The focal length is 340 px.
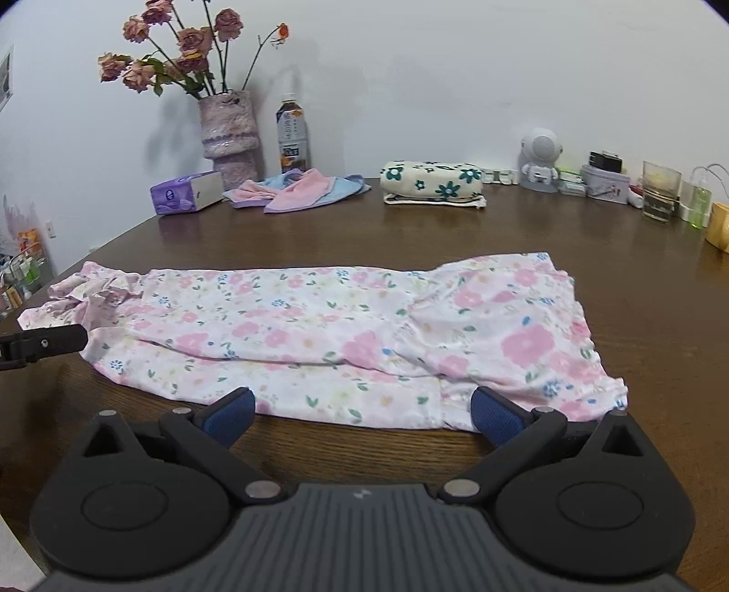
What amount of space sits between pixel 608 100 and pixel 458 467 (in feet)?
2.628

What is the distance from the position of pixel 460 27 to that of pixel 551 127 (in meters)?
0.288

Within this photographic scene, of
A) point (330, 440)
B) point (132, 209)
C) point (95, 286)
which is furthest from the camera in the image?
point (132, 209)

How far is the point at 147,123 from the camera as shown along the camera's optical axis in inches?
29.76

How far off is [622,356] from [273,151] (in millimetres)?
804

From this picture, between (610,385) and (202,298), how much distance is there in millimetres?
303

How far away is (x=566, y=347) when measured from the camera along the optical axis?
0.462 feet

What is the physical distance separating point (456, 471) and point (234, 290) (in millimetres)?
230

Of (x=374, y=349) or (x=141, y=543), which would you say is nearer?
(x=141, y=543)

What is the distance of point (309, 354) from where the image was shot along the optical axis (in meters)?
0.193

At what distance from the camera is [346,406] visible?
0.536ft

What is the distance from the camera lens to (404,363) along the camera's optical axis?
0.186 metres

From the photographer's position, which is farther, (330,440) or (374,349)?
(374,349)

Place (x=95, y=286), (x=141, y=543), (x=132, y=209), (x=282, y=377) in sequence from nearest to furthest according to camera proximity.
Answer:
(x=141, y=543)
(x=282, y=377)
(x=95, y=286)
(x=132, y=209)

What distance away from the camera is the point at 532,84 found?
1.756 ft

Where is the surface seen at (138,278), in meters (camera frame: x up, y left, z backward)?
(0.031, 0.242, -0.305)

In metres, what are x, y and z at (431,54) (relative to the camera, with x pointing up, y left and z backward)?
(0.528, -0.140, -0.556)

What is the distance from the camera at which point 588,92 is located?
1.645 ft

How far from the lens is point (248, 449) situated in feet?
0.495

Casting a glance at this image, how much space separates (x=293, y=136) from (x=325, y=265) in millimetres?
474

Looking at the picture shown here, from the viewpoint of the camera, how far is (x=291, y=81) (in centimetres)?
64.5

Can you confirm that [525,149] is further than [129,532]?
Yes

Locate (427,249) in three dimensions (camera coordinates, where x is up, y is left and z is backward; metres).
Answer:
(0.060, -0.065, -0.346)
